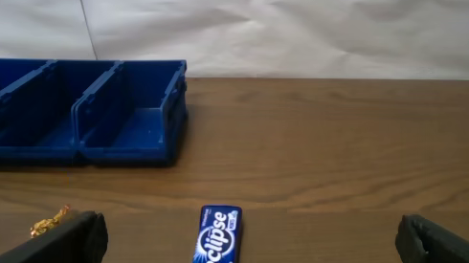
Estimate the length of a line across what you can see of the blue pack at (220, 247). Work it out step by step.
Actual size: about 3.6 cm
Opposite edges: (196, 245), (240, 249)
Apparent size = sqrt((240 - 196)^2 + (249 - 245)^2) = 44 px
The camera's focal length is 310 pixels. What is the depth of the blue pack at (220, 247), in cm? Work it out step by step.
Depth = focal length * actual size / apparent size = 310 * 3.6 / 44 = 25.4 cm
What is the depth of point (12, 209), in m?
0.31
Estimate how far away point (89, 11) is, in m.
0.53
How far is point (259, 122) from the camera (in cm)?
46.9
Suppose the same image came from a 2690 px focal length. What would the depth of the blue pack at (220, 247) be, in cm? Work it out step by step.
Depth = focal length * actual size / apparent size = 2690 * 3.6 / 44 = 220.1 cm
